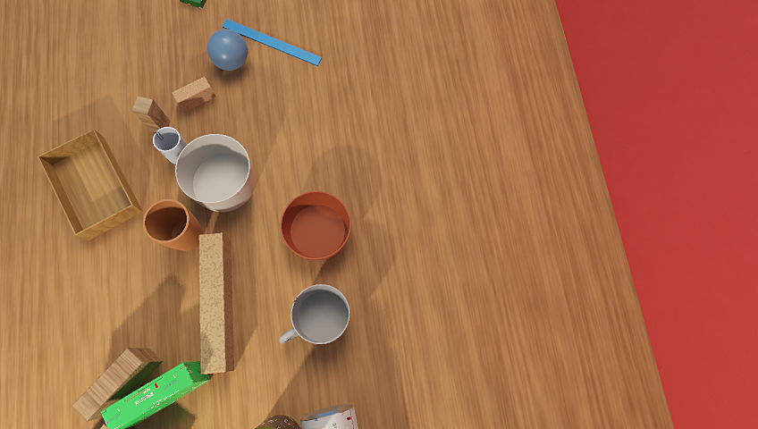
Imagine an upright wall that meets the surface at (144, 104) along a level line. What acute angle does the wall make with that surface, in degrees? 89
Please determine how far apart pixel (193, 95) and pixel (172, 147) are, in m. 0.091
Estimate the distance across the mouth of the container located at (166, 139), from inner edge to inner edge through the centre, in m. 0.036
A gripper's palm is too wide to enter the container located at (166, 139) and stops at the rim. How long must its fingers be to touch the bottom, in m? 0.055
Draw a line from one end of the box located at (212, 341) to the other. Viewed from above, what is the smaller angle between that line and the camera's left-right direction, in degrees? 84
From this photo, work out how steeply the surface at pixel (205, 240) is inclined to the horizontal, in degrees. 0
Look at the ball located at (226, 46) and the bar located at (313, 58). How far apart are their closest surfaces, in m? 0.026
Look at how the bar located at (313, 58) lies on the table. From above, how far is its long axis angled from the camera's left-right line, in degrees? 23
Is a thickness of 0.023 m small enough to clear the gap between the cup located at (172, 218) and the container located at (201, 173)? No
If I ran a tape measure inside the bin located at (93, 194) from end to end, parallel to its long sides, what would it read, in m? 0.139
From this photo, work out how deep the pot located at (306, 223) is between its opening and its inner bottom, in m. 0.040
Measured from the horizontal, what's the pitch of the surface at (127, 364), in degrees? 0
